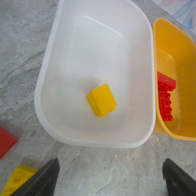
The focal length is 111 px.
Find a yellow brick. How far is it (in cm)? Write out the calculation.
Position in the image: (102, 100)
Edge pixels: (95, 88), (108, 113)
Size in the image = √((108 − 95)² + (113 − 88)²) = 28 px
Actual size ≈ 4.3 cm
Depth = focal length × actual size ÷ size in the image = 111 × 4.3 ÷ 28 = 17.0 cm
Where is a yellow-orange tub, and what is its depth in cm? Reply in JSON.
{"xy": [191, 71], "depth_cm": 29.3}
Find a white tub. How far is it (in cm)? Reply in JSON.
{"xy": [100, 34], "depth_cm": 23.8}
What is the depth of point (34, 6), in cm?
19.4
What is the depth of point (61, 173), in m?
0.160
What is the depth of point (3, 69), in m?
0.156
